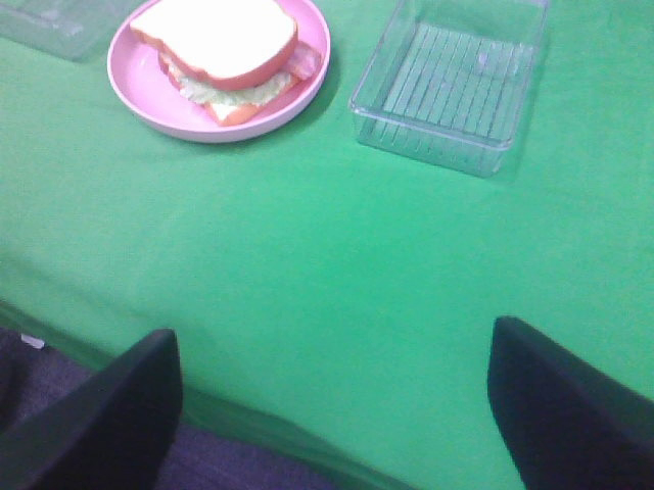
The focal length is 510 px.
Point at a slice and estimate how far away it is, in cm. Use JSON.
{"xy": [230, 45], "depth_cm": 44.7}
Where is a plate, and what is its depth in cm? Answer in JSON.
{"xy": [139, 82], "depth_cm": 48.6}
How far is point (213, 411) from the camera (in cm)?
35.0
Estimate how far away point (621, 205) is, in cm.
41.1
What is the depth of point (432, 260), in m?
0.39
